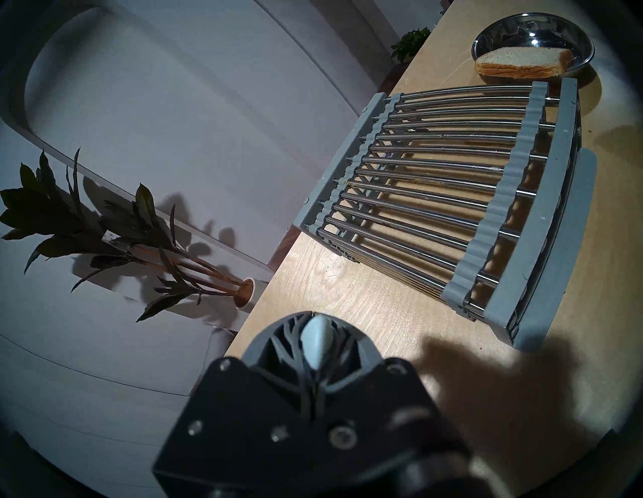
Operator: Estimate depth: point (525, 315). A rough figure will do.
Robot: ~18 cm.
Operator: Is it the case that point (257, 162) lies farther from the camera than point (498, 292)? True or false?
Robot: True.
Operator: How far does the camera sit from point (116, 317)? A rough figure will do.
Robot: ~138 cm.
